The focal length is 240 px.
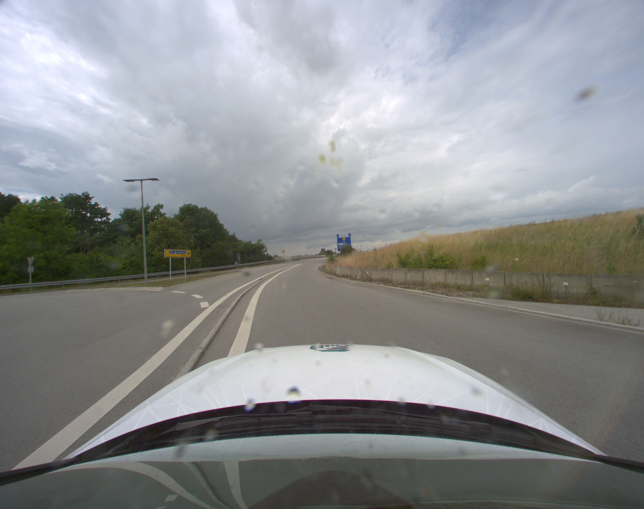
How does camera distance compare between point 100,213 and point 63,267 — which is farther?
point 100,213

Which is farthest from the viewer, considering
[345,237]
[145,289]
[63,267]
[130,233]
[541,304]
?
[345,237]

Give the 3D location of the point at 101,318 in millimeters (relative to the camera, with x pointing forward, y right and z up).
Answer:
(6839, -6371, -1847)

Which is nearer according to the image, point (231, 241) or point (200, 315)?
point (200, 315)

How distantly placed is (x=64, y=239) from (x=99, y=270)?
17.7ft

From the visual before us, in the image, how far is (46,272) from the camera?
24.5 metres

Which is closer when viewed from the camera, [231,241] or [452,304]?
[452,304]

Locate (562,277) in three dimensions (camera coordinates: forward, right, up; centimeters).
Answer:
(743, 728, -74)

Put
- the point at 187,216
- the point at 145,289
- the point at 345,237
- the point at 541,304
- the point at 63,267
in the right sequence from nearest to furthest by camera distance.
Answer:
1. the point at 541,304
2. the point at 145,289
3. the point at 63,267
4. the point at 187,216
5. the point at 345,237

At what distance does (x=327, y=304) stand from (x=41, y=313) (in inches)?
380

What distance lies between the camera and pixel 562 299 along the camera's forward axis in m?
6.74

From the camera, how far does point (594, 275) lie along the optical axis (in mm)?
6978

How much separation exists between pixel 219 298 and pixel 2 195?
51.4m

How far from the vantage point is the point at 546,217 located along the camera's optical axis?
1625 centimetres

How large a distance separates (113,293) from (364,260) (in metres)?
17.1

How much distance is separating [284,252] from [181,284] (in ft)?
150

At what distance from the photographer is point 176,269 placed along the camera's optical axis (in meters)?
32.5

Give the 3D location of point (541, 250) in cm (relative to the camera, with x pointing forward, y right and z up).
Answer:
(1125, 1002, 11)

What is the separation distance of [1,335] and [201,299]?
4.86m

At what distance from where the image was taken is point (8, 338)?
527 centimetres

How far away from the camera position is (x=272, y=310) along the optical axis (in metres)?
7.00

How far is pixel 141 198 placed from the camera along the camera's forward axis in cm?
1835

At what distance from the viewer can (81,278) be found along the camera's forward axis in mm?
25043
